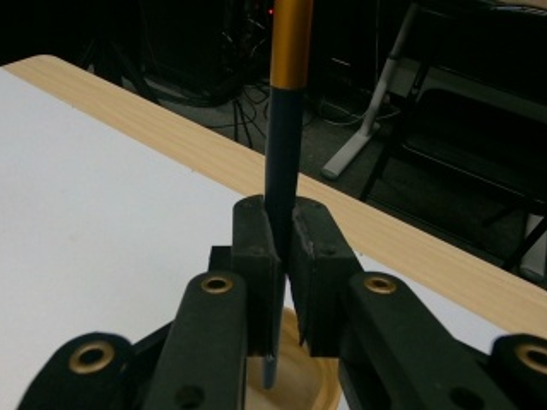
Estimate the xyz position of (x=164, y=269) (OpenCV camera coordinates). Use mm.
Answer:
(-93, 55, 313)

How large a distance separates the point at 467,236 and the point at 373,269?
3.843 feet

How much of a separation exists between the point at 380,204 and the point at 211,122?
0.80 meters

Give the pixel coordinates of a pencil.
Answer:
[284, 128]

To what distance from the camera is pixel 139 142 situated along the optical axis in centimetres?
42.8

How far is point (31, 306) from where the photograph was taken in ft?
0.88

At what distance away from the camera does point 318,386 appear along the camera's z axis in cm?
22.5

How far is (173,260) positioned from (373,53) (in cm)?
165.5

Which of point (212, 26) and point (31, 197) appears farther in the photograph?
point (212, 26)

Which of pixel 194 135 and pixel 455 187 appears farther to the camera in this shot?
pixel 455 187

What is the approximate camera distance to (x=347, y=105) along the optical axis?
1.88 metres

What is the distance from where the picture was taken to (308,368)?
23.7cm

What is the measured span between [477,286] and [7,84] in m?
0.62

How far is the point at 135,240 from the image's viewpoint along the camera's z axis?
0.33 meters

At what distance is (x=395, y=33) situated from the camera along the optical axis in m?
1.49

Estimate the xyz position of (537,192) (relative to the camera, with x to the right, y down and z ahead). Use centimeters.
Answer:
(58.4, -2.8, 86.6)

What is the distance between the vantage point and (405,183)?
1512 mm

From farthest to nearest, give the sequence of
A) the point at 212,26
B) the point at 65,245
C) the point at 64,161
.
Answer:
the point at 212,26 → the point at 64,161 → the point at 65,245
